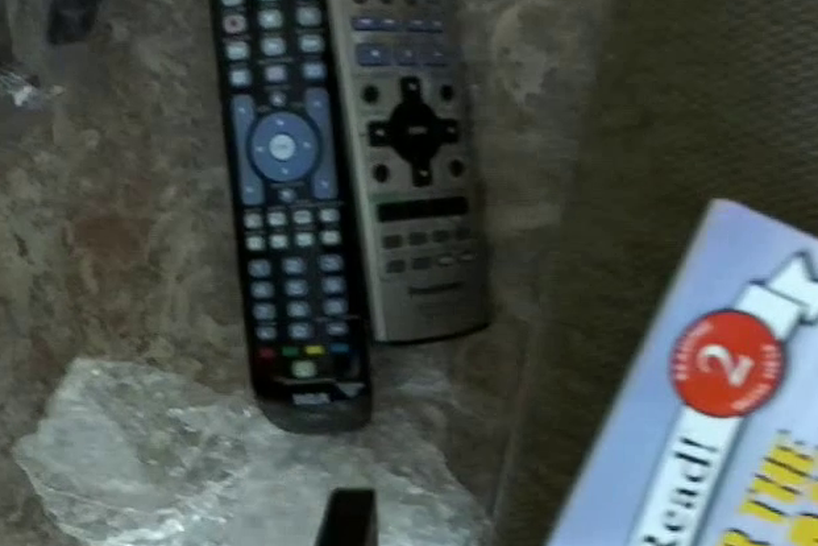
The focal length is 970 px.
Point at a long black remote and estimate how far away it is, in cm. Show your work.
Location: (293, 199)
Opposite edges: (232, 176), (345, 165)
Size in pixels = sqrt((345 - 232)^2 + (176 - 165)^2) = 114 px
Actual size: about 4.4 cm
Depth = focal length * actual size / size in pixels = 970 * 4.4 / 114 = 37.4 cm
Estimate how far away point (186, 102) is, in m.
0.40
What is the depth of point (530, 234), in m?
0.39
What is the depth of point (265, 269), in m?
0.38
